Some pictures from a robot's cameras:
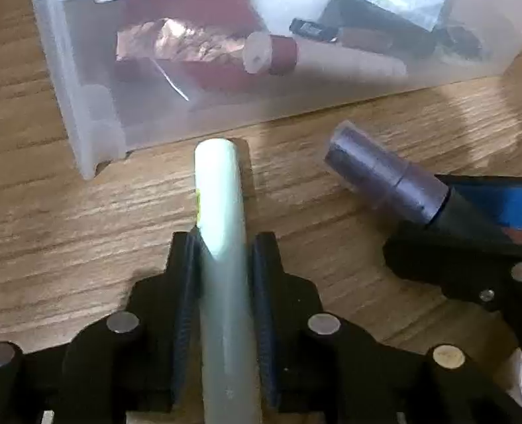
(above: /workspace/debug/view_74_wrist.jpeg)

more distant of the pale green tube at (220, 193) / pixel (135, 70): the pale green tube at (220, 193)
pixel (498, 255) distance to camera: 104 millimeters
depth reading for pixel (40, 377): 69 millimeters
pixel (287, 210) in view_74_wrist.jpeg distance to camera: 149 millimeters
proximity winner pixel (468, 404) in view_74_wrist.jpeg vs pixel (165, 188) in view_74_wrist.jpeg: pixel (468, 404) in view_74_wrist.jpeg
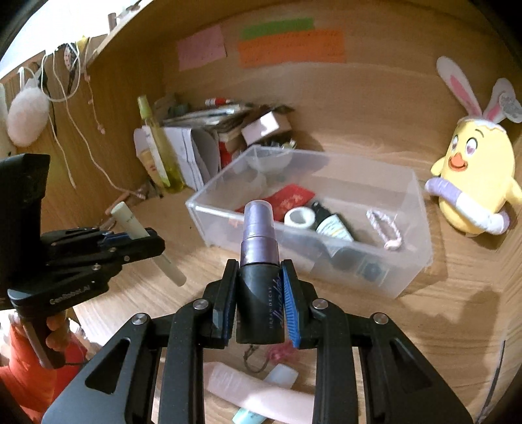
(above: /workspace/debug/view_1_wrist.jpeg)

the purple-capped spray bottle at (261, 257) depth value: 108 millimeters
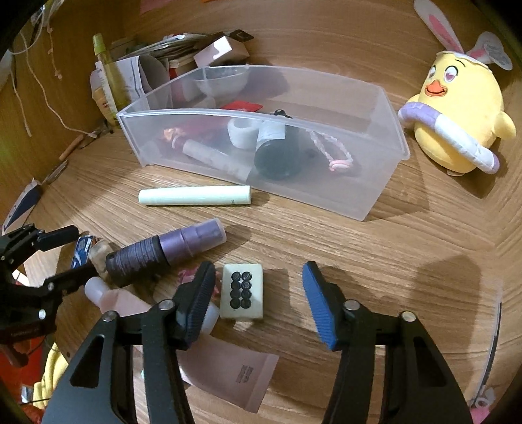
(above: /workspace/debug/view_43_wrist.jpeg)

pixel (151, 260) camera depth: 119 millimeters
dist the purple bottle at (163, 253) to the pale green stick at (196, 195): 59 millimeters
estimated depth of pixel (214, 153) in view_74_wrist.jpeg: 138 millimeters
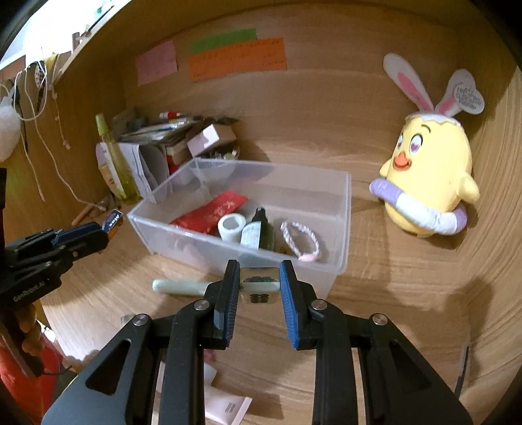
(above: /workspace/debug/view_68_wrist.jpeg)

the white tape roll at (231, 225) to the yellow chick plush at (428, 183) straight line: 262 millimeters
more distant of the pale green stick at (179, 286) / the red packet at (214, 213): the red packet
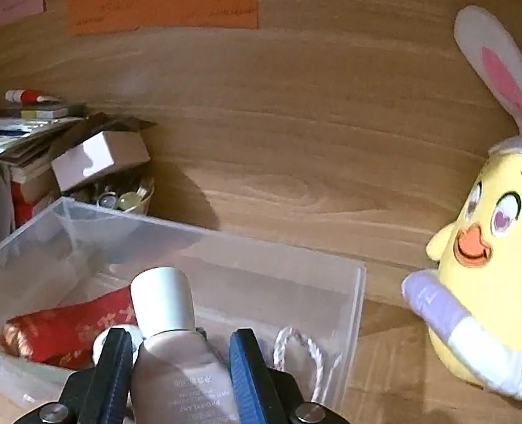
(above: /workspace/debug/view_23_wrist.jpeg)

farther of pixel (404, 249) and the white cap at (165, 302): pixel (404, 249)
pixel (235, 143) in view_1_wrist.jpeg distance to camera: 363 millimeters
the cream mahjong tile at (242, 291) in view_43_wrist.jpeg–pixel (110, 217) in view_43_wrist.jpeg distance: 164 millimeters
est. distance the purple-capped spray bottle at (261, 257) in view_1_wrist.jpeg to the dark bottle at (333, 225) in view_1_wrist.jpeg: 129 millimeters
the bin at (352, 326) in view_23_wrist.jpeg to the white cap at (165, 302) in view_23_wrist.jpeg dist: 124 millimeters
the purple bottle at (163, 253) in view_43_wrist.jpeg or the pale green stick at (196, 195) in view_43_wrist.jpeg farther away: the pale green stick
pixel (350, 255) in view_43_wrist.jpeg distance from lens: 134 millimeters
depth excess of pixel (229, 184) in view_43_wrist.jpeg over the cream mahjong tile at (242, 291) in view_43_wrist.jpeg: 76 millimeters
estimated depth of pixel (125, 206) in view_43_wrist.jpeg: 178 millimeters
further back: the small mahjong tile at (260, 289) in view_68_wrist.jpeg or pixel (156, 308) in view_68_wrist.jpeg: pixel (156, 308) in view_68_wrist.jpeg
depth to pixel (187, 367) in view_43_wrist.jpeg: 74 millimeters
